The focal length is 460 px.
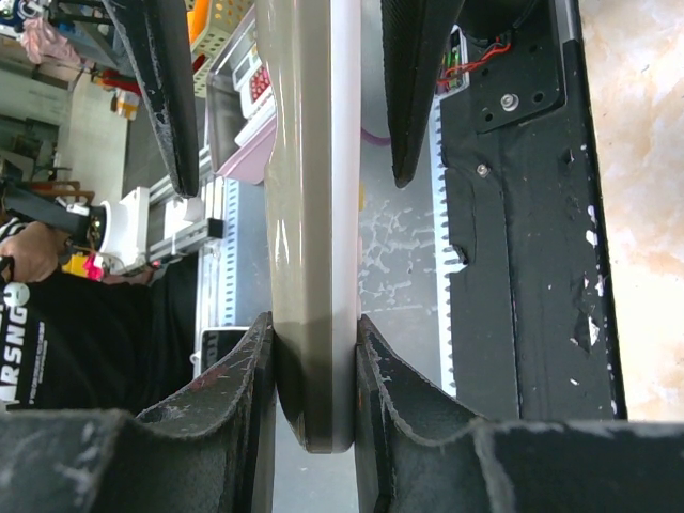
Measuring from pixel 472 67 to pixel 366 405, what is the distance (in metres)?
0.362

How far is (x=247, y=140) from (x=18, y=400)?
2.045 ft

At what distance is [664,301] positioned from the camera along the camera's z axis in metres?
0.275

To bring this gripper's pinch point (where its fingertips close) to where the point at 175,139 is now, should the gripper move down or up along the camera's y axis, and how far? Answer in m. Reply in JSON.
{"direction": "up", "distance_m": 0.051}

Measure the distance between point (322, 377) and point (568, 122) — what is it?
298 millimetres

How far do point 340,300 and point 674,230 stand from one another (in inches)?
10.23

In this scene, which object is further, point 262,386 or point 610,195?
point 610,195

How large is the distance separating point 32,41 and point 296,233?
3.357m

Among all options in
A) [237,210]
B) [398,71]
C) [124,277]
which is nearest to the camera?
[398,71]

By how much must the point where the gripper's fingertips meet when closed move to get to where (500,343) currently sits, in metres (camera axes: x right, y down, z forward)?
(0.124, 0.043, 0.194)

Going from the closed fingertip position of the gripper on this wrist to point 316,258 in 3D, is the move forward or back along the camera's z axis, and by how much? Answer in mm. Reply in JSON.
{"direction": "back", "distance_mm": 45}

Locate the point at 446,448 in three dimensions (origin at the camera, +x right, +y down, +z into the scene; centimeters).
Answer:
(1.0, 1.8, 4.2)

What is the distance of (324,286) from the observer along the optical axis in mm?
106

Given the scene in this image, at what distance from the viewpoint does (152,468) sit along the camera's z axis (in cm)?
4.1

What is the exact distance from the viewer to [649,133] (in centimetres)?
29.1

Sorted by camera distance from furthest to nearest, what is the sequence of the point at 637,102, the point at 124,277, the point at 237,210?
the point at 124,277
the point at 237,210
the point at 637,102

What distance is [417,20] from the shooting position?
10.6 centimetres

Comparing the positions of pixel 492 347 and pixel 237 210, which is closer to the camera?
pixel 492 347

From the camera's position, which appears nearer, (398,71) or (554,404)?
(398,71)

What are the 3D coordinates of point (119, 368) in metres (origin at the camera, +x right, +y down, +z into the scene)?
(-0.443, 0.222, 0.901)

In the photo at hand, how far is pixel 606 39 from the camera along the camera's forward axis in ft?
1.041

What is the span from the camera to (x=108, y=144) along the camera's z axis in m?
3.936

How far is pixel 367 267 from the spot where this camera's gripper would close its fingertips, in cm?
30.8

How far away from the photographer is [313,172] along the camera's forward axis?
0.097 meters

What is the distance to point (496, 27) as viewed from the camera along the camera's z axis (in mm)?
356

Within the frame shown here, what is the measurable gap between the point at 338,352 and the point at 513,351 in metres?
0.259

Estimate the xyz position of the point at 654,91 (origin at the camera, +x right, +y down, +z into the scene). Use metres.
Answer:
(0.196, -0.104, 0.292)
